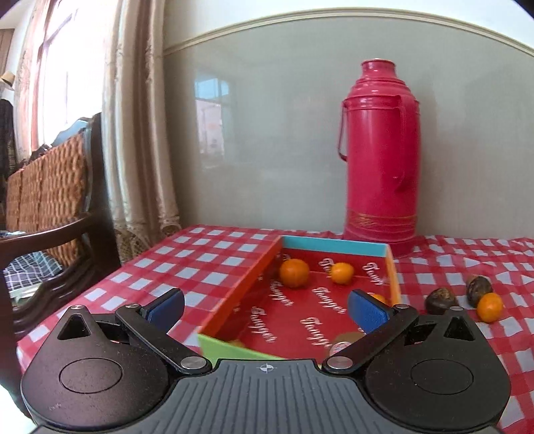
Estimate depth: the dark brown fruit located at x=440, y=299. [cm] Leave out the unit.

24.3

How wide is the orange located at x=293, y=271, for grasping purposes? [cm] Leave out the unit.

4.0

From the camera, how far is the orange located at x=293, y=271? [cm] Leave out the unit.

32.9

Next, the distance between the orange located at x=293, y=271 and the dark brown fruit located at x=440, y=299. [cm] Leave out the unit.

19.8

